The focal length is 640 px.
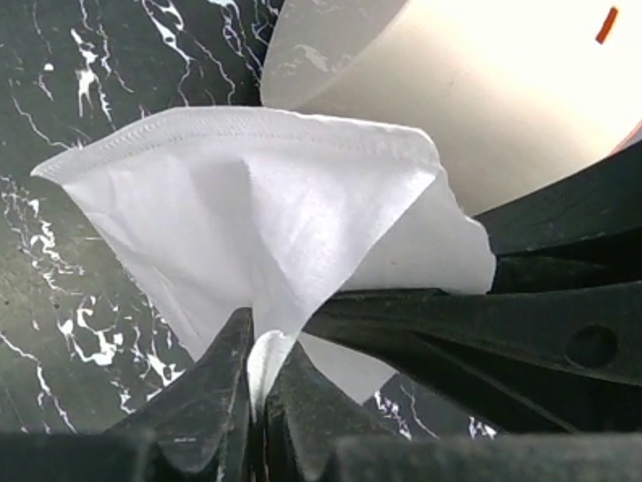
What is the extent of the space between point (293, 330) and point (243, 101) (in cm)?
40.7

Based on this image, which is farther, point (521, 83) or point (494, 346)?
point (521, 83)

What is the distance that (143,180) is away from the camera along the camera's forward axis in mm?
144

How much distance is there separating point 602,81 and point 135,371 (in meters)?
0.334

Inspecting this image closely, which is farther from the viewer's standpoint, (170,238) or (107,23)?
(107,23)

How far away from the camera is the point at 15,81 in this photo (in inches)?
15.82

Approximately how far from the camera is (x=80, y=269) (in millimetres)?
403

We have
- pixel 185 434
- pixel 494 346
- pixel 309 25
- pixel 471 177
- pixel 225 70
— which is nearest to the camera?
pixel 185 434

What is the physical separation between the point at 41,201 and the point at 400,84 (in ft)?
0.774

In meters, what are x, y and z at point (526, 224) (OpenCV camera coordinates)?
(0.043, -0.004, 0.137)

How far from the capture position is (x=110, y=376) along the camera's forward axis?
0.401 meters

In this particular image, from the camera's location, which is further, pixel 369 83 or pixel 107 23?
pixel 107 23

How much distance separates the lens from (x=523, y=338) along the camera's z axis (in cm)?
12.7

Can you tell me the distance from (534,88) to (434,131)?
0.061m

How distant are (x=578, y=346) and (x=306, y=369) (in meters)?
0.052

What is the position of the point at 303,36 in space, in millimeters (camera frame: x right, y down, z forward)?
(-13, -150, 466)

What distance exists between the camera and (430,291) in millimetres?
147

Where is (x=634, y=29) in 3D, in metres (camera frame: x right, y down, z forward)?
(0.175, -0.118, 0.368)

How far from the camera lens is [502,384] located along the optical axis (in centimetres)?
14.6

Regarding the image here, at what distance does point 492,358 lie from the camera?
0.147m

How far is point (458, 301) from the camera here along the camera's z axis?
0.138m

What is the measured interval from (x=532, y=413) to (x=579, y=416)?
0.057ft

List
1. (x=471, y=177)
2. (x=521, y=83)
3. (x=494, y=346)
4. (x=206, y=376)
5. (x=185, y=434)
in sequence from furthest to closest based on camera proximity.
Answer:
(x=471, y=177) > (x=521, y=83) > (x=494, y=346) > (x=206, y=376) > (x=185, y=434)
